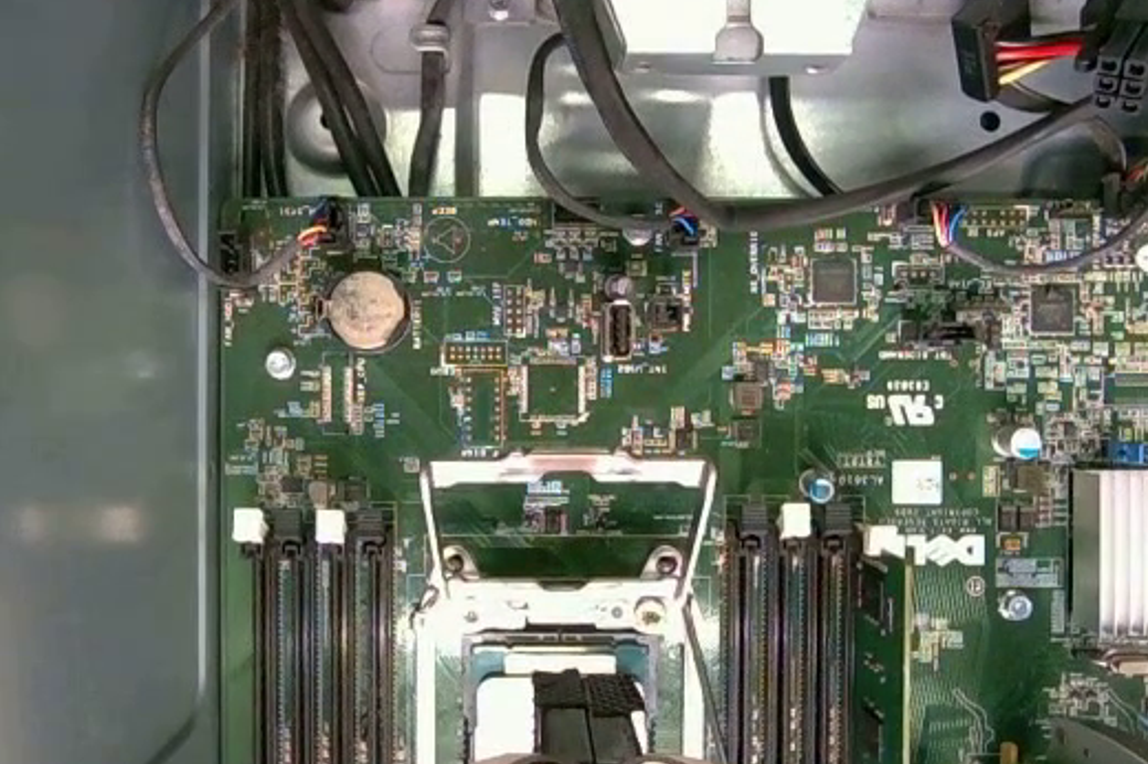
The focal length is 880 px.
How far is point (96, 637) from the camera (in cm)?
17.2
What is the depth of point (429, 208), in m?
0.231
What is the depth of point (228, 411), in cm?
23.2
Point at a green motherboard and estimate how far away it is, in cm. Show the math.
Location: (826, 431)
Edges: (226, 529), (1074, 545)
Size in pixels = sqrt((1074 - 226)^2 + (545 - 529)^2) = 848 px
Real size: about 22.0 cm
Depth = focal length * real size / size in pixels = 880 * 22.0 / 848 = 22.8 cm
